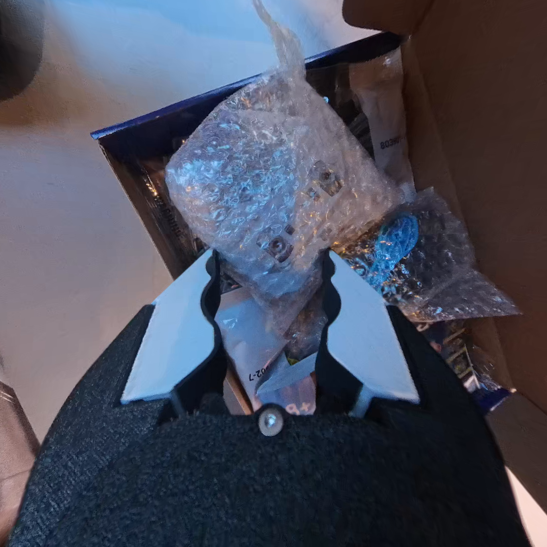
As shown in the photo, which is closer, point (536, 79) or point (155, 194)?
point (536, 79)

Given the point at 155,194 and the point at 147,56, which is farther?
the point at 147,56

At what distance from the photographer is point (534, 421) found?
0.601ft

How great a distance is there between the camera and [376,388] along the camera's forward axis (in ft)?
0.20

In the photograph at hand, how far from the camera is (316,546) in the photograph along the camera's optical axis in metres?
0.04

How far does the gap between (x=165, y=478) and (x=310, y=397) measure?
13.8 cm

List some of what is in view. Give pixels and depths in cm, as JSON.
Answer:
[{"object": "pale tabletop", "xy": [74, 207], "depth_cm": 18.0}, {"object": "open cardboard box", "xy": [207, 97], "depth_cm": 13.6}]

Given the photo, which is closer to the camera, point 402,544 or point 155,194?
point 402,544

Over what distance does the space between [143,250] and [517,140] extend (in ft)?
0.82

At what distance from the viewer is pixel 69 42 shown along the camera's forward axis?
0.17 metres

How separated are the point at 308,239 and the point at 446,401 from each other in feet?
0.31

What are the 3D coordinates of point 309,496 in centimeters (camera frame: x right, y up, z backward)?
(0.6, -4.0, -4.1)

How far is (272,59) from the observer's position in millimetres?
201

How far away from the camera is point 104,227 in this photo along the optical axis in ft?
0.61

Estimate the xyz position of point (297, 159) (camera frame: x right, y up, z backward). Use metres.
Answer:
(0.013, 0.064, -0.129)

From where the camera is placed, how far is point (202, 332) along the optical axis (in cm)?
7.8

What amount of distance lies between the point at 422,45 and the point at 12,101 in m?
0.29

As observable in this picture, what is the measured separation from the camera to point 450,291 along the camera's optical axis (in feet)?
0.53
